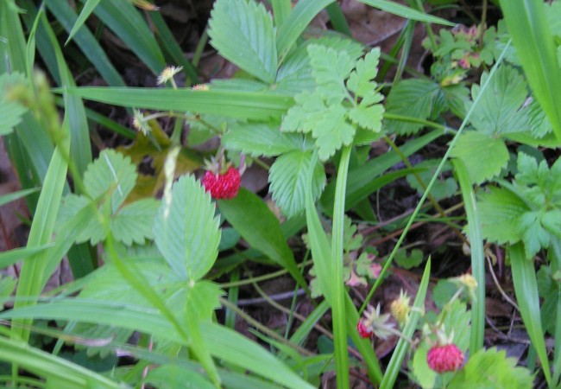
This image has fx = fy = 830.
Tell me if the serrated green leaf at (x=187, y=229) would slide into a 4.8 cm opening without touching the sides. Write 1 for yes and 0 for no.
1
